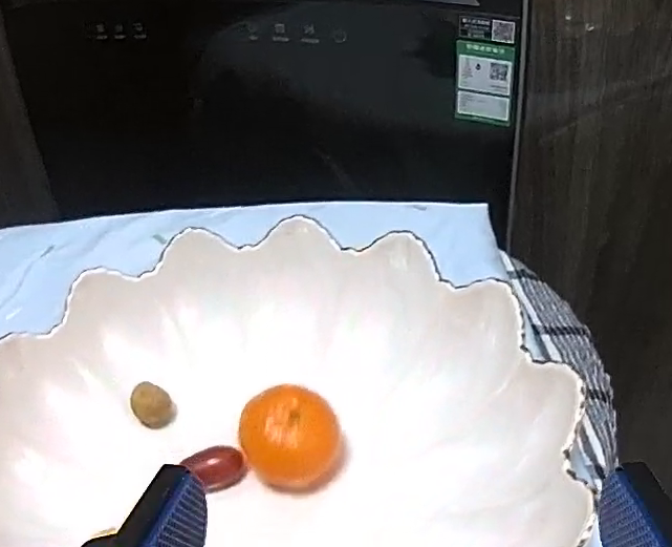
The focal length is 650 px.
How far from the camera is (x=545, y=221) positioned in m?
0.514

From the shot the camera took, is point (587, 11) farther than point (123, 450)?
Yes

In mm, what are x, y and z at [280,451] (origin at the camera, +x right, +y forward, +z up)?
(-26, 282, -79)

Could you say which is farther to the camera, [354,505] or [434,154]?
[434,154]

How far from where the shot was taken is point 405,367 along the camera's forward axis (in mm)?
323

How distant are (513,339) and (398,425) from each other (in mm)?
73

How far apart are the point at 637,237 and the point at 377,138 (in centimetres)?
23.2

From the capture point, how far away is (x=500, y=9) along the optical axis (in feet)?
1.394

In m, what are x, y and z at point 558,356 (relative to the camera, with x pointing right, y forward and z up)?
(0.121, 0.337, -0.045)

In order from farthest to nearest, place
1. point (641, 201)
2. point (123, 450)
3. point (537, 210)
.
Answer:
point (537, 210)
point (641, 201)
point (123, 450)

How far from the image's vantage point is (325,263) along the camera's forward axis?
0.350 metres

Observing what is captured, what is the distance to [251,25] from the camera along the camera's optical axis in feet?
1.717

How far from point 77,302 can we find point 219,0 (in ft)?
1.039

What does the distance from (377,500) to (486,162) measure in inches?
12.33

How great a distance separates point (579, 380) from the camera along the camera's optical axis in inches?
9.45

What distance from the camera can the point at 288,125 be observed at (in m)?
0.573

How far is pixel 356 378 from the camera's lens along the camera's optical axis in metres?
0.334

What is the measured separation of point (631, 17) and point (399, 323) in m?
0.267

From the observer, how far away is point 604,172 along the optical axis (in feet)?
1.518

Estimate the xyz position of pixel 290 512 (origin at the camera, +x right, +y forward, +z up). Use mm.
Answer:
(-22, 283, -109)

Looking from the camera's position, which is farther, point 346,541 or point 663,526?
point 346,541

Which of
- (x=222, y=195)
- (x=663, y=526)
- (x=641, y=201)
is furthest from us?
(x=222, y=195)
